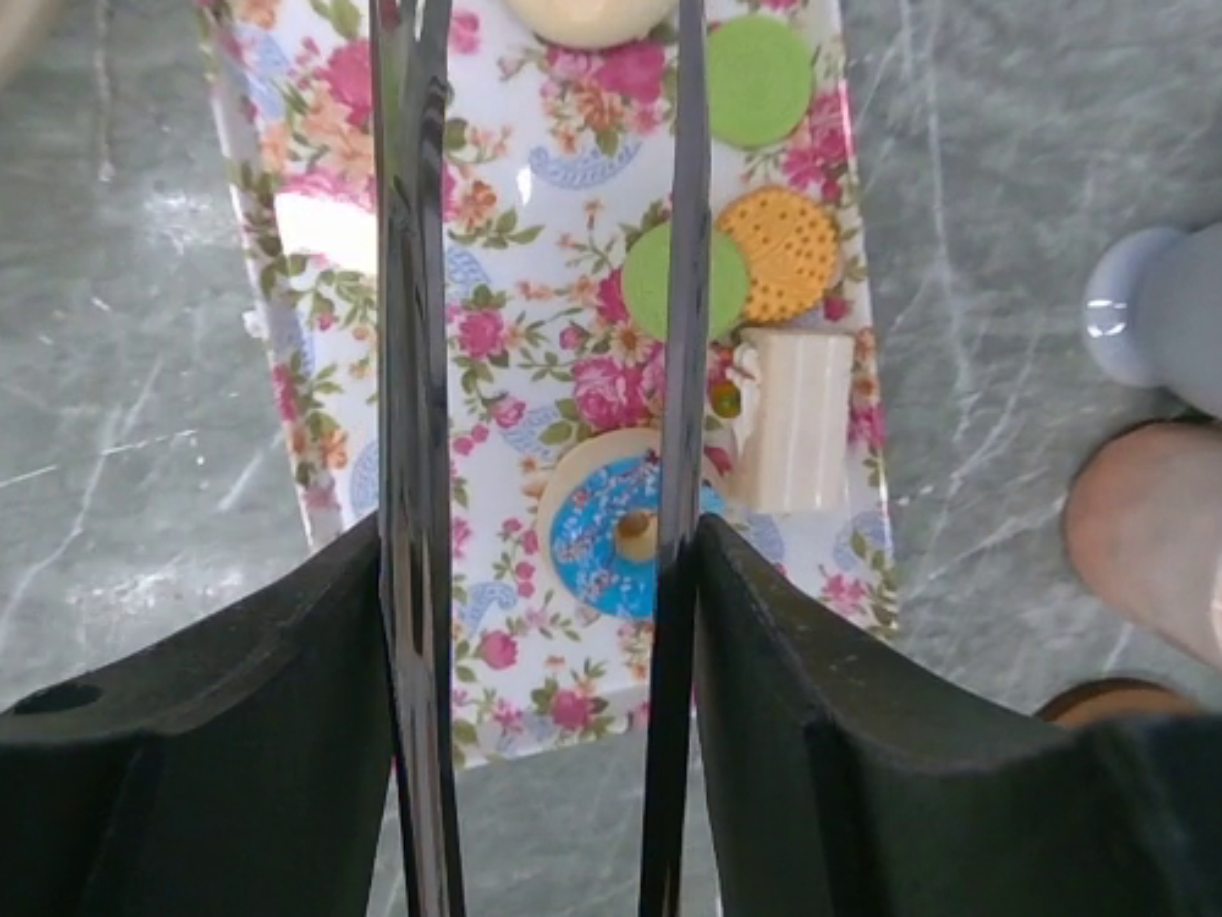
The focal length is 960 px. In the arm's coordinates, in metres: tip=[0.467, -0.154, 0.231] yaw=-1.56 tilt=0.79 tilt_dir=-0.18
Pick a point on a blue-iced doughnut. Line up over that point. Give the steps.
Blue-iced doughnut: pixel (600, 531)
Spot straight below the gripper: (470, 400)
Error right in the image ~ 0.043 m
Error up in the image ~ -0.043 m
Image right, in the arm's axes = (cos(yaw), sin(yaw)) = (cos(-1.56), sin(-1.56)) = (0.011, -1.000)
Image up, in the arm's axes = (-sin(yaw), cos(yaw)) = (1.000, 0.011)
Move = error right * image right + error up * image up = 0.043 * (0.011, -1.000) + (-0.043) * (1.000, 0.011) = (-0.043, -0.043) m
Target = tip + move = (0.467, -0.154) + (-0.043, -0.043) = (0.424, -0.197) m
Length of the move = sqrt((-0.043)**2 + (-0.043)**2) = 0.061 m
Lined up already (within 0.02 m)? 0.061 >= 0.02, so no
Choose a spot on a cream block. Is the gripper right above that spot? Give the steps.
Cream block: pixel (795, 421)
Spot straight below the gripper: (470, 400)
Error right in the image ~ 0.112 m
Error up in the image ~ -0.005 m
Image right, in the arm's axes = (cos(yaw), sin(yaw)) = (cos(-1.56), sin(-1.56)) = (0.011, -1.000)
Image up, in the arm's axes = (-sin(yaw), cos(yaw)) = (1.000, 0.011)
Move = error right * image right + error up * image up = 0.112 * (0.011, -1.000) + (-0.005) * (1.000, 0.011) = (-0.004, -0.112) m
Target = tip + move = (0.467, -0.154) + (-0.004, -0.112) = (0.463, -0.266) m
Length of the move = sqrt((-0.004)**2 + (-0.112)**2) = 0.112 m
Lined up (within 0.02 m)? 0.112 >= 0.02, so no
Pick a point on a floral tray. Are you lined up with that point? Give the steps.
Floral tray: pixel (289, 179)
Spot straight below the gripper: (470, 400)
Error right in the image ~ -0.062 m
Error up in the image ~ 0.076 m
Image right, in the arm's axes = (cos(yaw), sin(yaw)) = (cos(-1.56), sin(-1.56)) = (0.011, -1.000)
Image up, in the arm's axes = (-sin(yaw), cos(yaw)) = (1.000, 0.011)
Move = error right * image right + error up * image up = -0.062 * (0.011, -1.000) + 0.076 * (1.000, 0.011) = (0.075, 0.063) m
Target = tip + move = (0.467, -0.154) + (0.075, 0.063) = (0.542, -0.091) m
Length of the move = sqrt(0.075**2 + 0.063**2) = 0.098 m
Lined up (within 0.02 m)? 0.098 >= 0.02, so no
